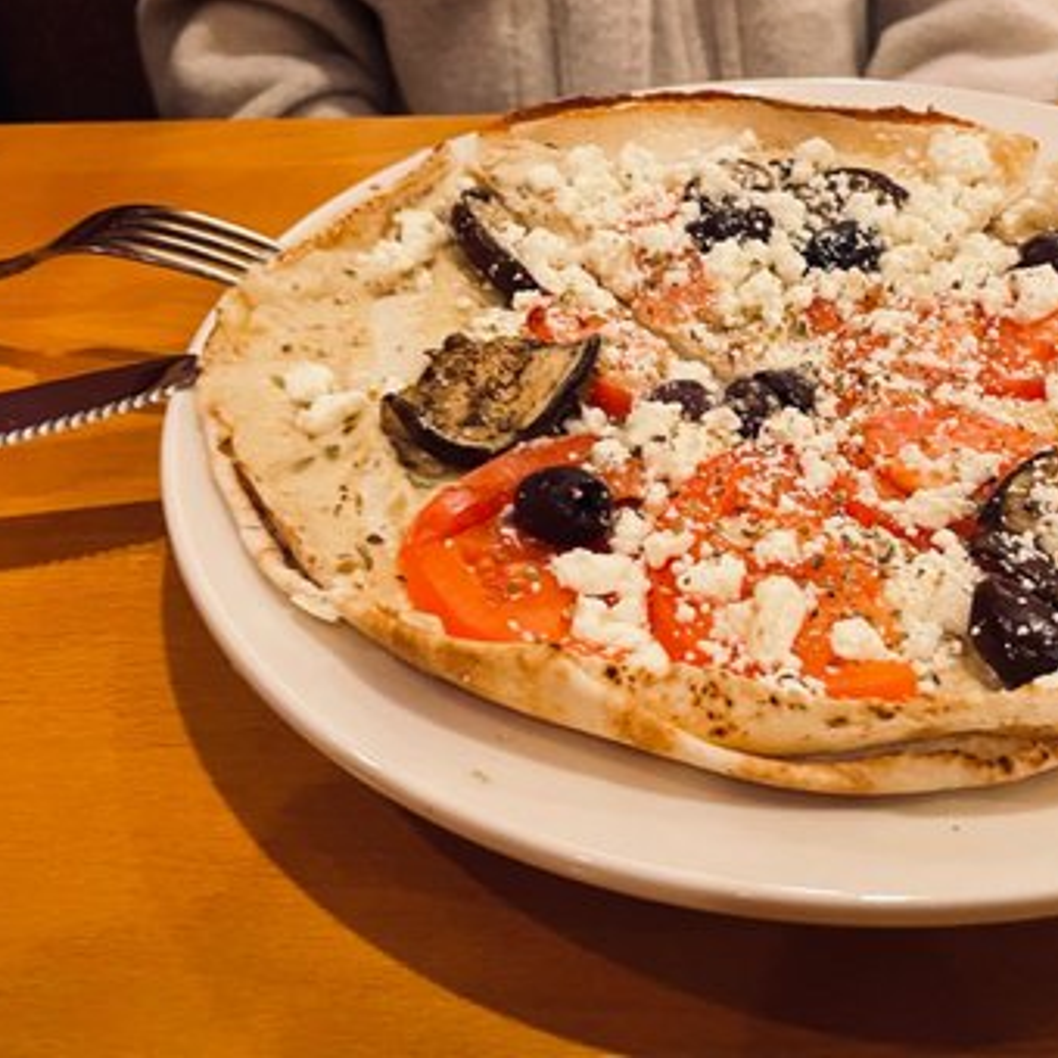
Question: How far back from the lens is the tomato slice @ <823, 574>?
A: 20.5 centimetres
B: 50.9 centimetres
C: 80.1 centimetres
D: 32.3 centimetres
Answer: B

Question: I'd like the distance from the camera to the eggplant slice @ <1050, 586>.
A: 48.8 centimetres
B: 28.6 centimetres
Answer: A

